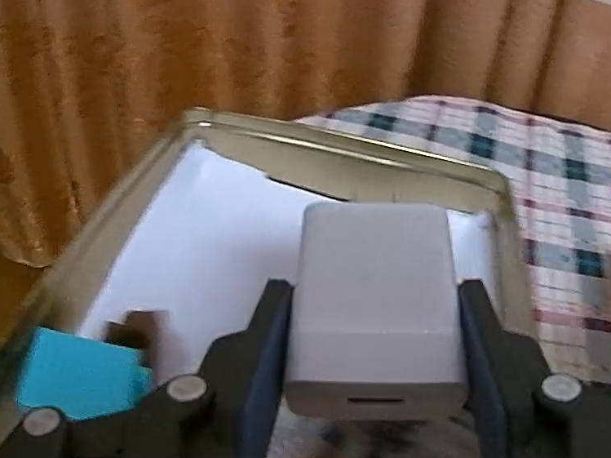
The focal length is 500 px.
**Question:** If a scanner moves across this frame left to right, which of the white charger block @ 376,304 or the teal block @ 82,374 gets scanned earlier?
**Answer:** the teal block

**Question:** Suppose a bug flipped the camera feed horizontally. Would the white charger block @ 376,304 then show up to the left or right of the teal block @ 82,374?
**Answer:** left

